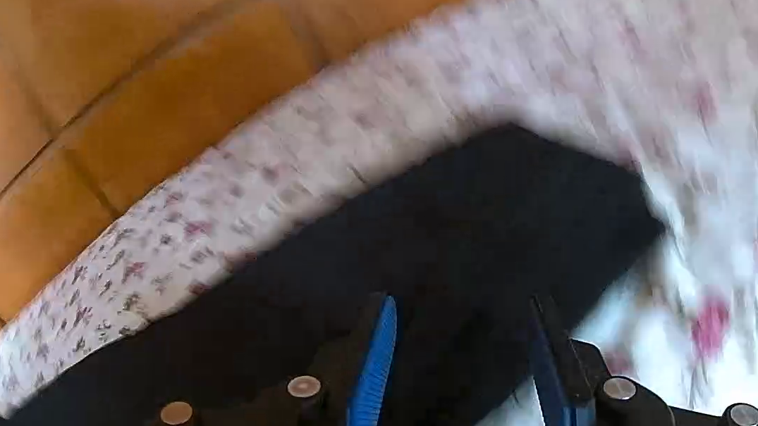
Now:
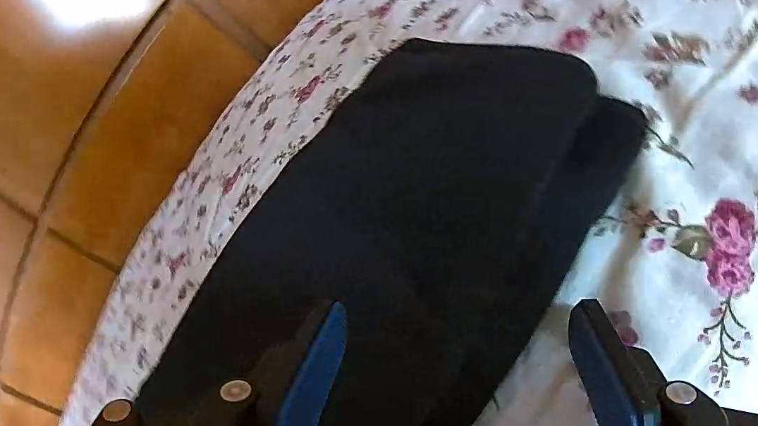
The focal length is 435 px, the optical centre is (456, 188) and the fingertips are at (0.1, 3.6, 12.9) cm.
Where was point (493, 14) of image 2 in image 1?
[559, 111]
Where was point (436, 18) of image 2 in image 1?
[507, 97]
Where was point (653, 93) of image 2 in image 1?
[678, 210]
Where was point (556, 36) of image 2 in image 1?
[611, 144]
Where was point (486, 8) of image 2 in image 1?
[553, 103]
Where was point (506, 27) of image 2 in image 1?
[571, 127]
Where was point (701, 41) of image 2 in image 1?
[720, 181]
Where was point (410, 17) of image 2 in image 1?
[481, 88]
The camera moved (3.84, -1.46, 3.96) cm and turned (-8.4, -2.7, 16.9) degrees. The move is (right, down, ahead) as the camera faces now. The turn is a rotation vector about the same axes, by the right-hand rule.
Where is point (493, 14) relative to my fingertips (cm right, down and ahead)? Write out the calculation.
Match in image 1: (559, 111)
Lens distortion: small
Without the rotation = (559, 111) rotated by (8.4, 2.7, -16.9) degrees = (547, 11)
Disparity in x = 547 - 493 = 54 px
Pixels from centre = 547 - 456 = 91 px
Depth = (focal length · move right - pixels from centre · move ahead) / disparity = (435 · 3.84 - 91 · 3.96) / 54 = (1670.4 - 360.36) / 54 = 1310.04 / 54 = 24.3 cm
Right of the camera ≈ 2.2 cm
Down from the camera ≈ -10.3 cm
From the fingertips = (right, down, depth) - fingertips = (2.2, -10.3, 24.3) - (0.1, 3.6, 12.9) = (2.1, -13.9, 11.4) cm
Would the fingertips close on that exact spot? no
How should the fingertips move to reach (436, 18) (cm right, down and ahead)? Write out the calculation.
Match in image 1: (507, 97)
Lens distortion: small
Without the rotation = (507, 97) rotated by (8.4, 2.7, -16.9) degrees = (491, 13)
Disparity in x = 491 - 436 = 55 px
Pixels from centre = 491 - 456 = 35 px
Depth = (focal length · move right - pixels from centre · move ahead) / disparity = (435 · 3.84 - 35 · 3.96) / 55 = (1670.4 - 138.6) / 55 = 1531.8 / 55 = 27.9 cm
Right of the camera ≈ -1.4 cm
Down from the camera ≈ -11.5 cm
From the fingertips = (right, down, depth) - fingertips = (-1.4, -11.5, 27.9) - (0.1, 3.6, 12.9) = (-1.5, -15.1, 15.0) cm
Would the fingertips close on that exact spot? no
